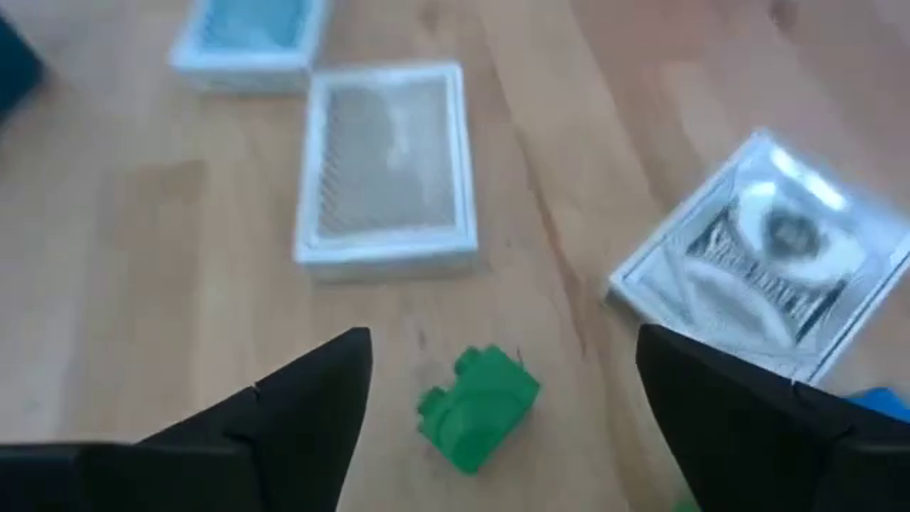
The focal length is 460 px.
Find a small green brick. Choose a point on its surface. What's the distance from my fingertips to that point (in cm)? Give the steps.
Where the fingertips would meet: pixel (501, 341), depth ≈ 11.0 cm
Small green brick: pixel (472, 413), depth ≈ 12.8 cm
Forward = object depth − fingertip depth = 12.8 − 11.0 = 1.8 cm
Right of the fingertips ≈ -0.6 cm
Down from the fingertips ≈ 2.3 cm
Total distance = √(forward² + right² + down²) = √(1.8² + (-0.6)² + 2.3²) = 3.0 cm
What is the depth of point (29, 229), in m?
0.20
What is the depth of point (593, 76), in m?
0.22
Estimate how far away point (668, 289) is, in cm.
15.2
